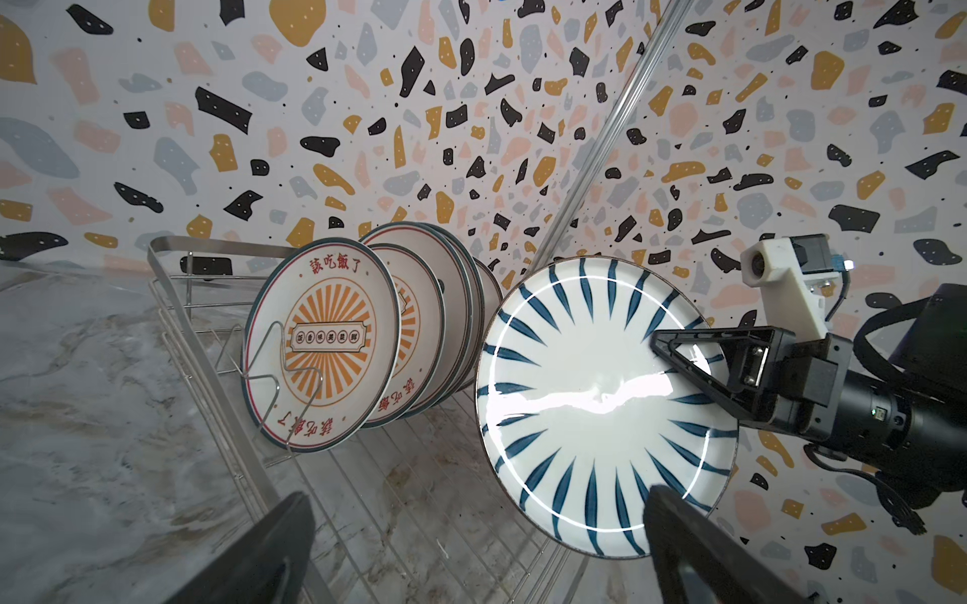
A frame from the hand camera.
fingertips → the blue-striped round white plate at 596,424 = 20.5 centimeters
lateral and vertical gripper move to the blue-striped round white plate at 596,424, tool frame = 9.8 centimeters right, then 10.6 centimeters down
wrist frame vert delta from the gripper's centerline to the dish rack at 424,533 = 21.8 centimeters down
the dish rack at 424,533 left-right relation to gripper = left
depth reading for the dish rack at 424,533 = 31.3 centimeters
